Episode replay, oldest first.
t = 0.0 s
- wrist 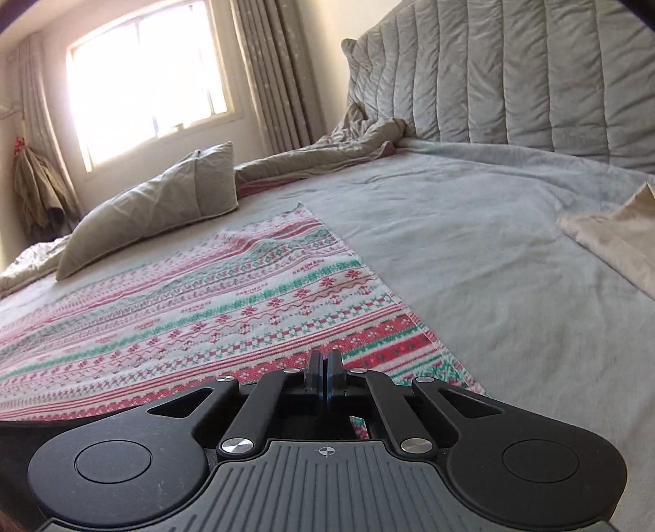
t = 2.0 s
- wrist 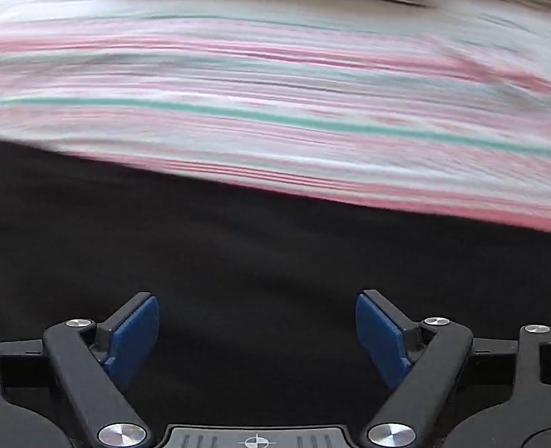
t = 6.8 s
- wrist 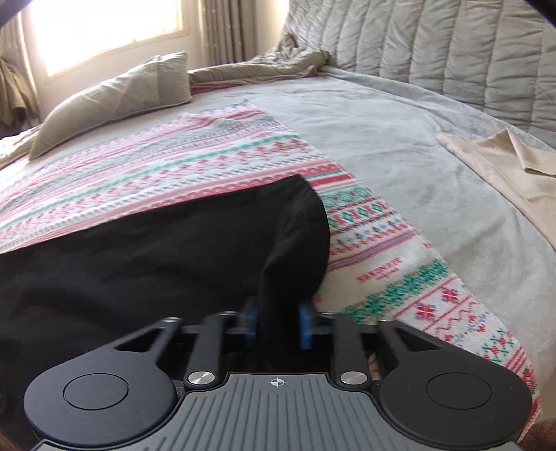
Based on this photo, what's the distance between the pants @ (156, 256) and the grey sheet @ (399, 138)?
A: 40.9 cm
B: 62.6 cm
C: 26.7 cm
A
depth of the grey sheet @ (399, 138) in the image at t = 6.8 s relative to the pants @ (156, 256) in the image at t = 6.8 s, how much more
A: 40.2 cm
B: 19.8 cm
B
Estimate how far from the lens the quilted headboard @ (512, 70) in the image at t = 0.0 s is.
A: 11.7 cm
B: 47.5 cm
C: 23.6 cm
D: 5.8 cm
B
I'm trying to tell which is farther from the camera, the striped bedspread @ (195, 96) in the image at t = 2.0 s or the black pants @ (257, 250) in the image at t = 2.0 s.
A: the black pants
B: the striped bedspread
B
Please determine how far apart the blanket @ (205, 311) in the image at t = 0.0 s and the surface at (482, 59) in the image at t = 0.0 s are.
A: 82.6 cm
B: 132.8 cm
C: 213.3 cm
A
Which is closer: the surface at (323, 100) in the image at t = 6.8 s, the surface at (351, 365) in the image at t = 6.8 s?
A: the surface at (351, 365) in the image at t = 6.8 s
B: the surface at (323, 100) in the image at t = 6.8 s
A
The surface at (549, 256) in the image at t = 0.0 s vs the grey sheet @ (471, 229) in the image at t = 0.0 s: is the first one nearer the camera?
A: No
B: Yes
B
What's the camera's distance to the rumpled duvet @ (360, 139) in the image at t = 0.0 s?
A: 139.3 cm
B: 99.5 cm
B
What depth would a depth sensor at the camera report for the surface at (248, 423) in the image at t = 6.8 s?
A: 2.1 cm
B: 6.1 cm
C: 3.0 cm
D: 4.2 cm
D
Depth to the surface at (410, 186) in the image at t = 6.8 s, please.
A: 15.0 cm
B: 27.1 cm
B
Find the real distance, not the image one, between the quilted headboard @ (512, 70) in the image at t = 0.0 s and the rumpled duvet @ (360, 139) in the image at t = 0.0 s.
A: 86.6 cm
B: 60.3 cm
B
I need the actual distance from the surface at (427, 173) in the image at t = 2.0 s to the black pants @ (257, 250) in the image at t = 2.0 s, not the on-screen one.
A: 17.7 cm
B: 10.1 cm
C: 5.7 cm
A
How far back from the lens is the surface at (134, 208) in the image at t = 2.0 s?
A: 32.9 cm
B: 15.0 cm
A
